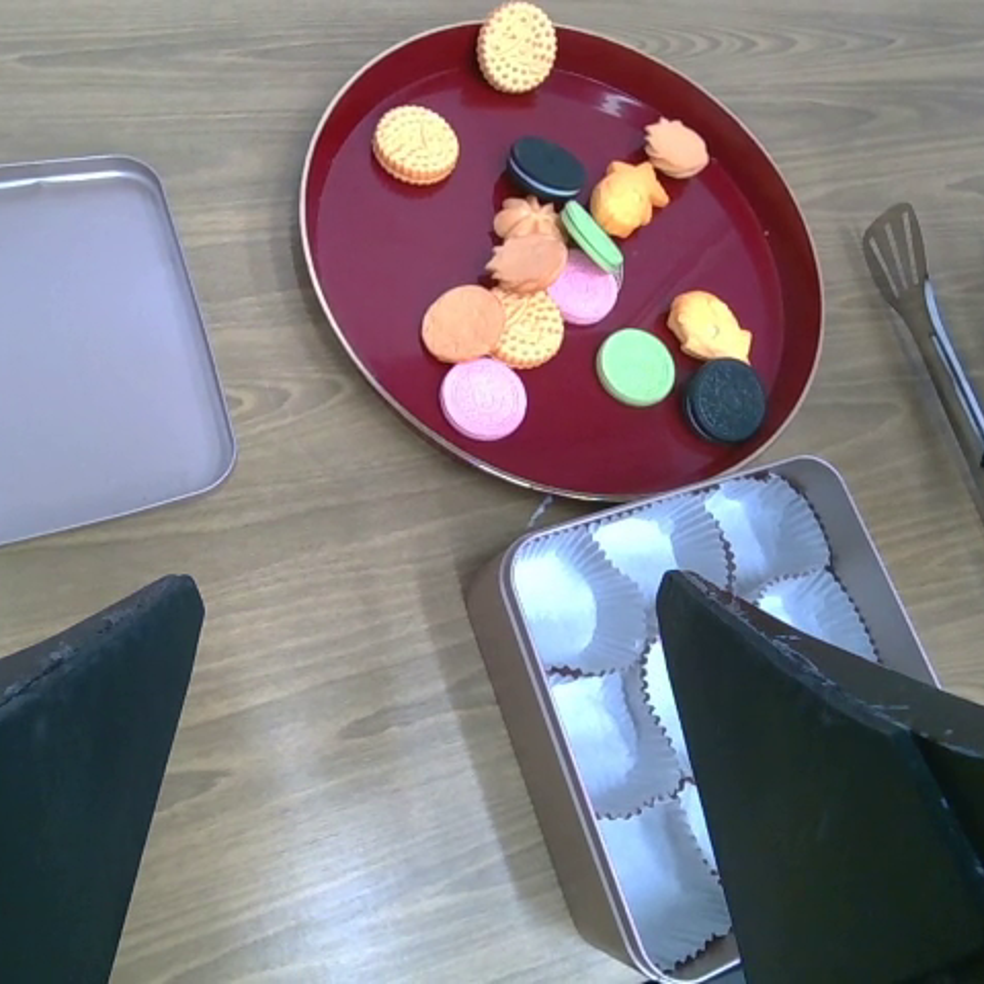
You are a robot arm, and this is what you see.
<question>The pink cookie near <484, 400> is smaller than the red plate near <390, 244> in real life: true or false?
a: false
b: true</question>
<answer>b</answer>
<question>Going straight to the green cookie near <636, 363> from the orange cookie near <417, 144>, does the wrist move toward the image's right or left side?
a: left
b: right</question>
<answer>b</answer>
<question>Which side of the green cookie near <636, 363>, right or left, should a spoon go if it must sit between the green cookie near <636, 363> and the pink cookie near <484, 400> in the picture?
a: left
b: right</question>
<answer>a</answer>
